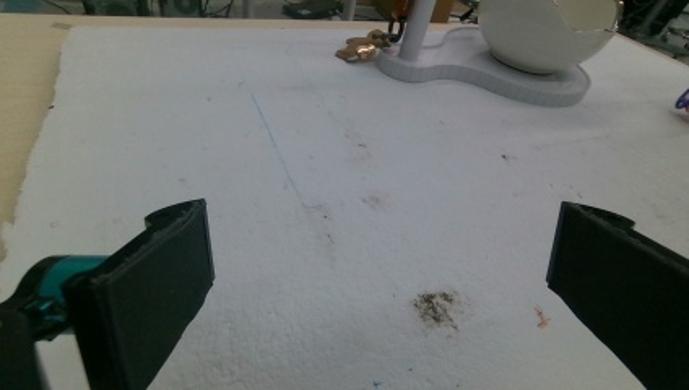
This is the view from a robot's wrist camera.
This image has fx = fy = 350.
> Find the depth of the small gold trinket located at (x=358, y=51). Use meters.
Close to 0.353 meters.
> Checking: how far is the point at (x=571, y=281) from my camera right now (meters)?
Maybe 0.084 meters.
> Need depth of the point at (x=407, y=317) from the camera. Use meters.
The depth is 0.167 meters.
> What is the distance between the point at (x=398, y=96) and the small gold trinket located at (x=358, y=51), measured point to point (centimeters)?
It comes to 7.5 centimeters.
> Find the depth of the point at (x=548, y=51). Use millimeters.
Maybe 340 millimeters.
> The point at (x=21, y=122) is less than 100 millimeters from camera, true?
No
